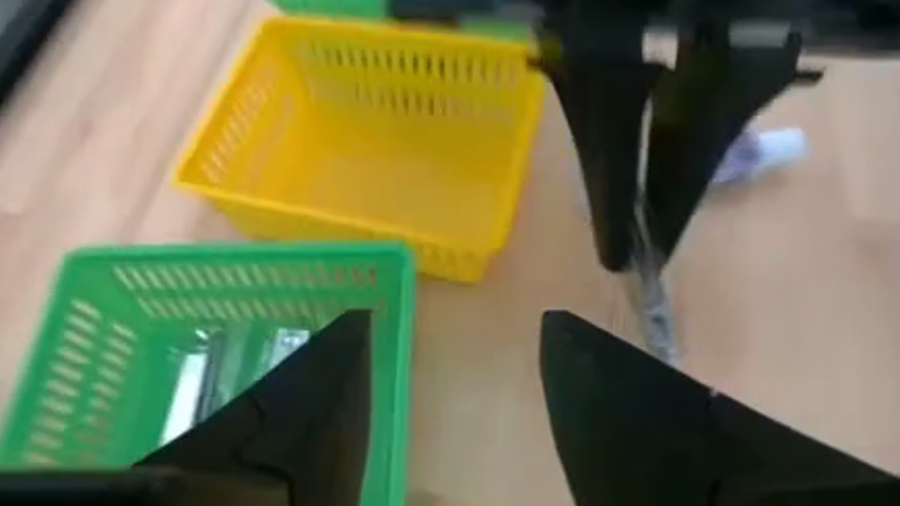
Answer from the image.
- Looking at the gripper, is the yellow bin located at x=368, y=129 off to its left or its right? Answer in a sentence.
- That's left.
- Camera-to-yellow bin range, in millimeters? Tell me briefly.
- Estimated at 371 millimetres.
